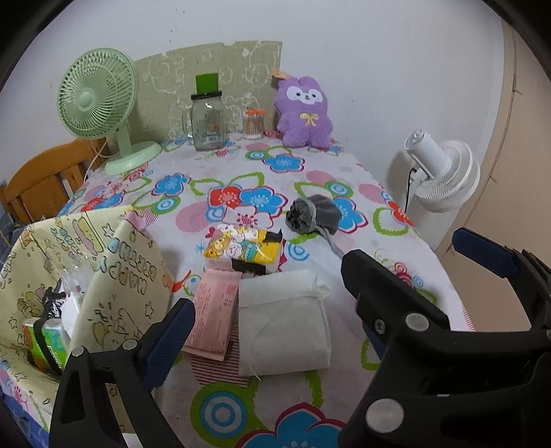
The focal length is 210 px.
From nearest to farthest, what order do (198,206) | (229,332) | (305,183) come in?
(229,332), (198,206), (305,183)

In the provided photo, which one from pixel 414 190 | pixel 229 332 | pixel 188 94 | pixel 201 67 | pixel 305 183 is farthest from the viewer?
pixel 414 190

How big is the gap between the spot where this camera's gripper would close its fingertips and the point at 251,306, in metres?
0.048

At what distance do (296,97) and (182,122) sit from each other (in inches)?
13.08

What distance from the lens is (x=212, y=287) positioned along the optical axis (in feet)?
0.618

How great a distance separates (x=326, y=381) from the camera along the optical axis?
138 mm

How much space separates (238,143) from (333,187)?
284mm

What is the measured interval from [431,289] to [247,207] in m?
0.265

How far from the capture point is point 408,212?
881 millimetres

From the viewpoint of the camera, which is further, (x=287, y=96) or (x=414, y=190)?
(x=414, y=190)

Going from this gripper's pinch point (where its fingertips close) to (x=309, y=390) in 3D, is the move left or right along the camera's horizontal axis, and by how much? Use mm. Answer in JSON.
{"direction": "right", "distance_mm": 25}

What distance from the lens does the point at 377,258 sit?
232 millimetres

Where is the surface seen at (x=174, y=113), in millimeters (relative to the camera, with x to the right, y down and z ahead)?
(-297, -366, 478)

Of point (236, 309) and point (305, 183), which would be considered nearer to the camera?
point (236, 309)

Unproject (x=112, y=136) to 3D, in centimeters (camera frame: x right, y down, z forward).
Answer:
(-52.8, -33.3, 46.2)

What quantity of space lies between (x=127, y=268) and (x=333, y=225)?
0.210 meters

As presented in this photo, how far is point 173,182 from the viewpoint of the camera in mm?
343

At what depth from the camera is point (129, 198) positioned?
1.017 ft

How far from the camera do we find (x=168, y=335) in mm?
79

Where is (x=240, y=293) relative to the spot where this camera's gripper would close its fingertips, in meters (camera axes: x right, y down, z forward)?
(-0.033, 0.011, 0.051)

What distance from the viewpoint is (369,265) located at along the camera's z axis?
0.075 m

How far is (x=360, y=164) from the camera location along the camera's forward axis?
423 millimetres

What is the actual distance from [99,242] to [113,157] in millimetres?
468

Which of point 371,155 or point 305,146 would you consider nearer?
point 305,146

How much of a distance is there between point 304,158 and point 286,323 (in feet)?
1.190

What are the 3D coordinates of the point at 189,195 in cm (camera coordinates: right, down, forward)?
(-14.0, -7.2, 31.1)

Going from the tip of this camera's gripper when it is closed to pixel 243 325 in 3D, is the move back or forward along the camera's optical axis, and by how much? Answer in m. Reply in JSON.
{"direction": "forward", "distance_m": 0.027}
